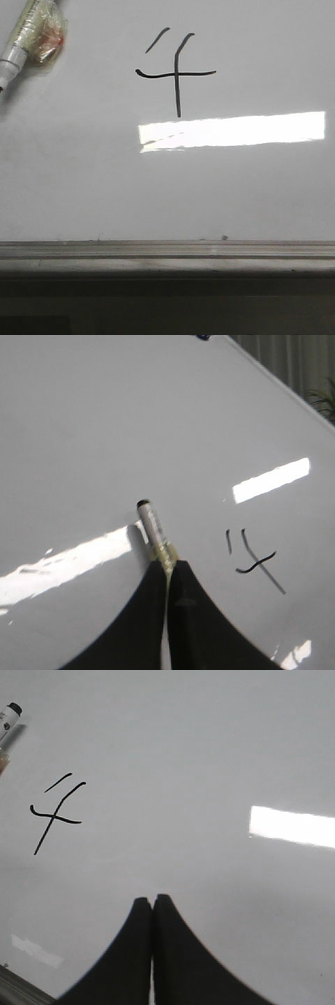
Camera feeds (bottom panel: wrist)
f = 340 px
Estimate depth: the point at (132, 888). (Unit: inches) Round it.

Around 10 inches

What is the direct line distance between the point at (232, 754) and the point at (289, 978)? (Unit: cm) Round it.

Around 17 centimetres

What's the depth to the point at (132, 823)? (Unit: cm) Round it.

Around 28 centimetres

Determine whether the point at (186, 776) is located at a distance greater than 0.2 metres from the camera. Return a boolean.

True

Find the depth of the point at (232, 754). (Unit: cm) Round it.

Around 29 centimetres

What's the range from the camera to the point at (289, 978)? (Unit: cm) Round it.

Around 21 centimetres

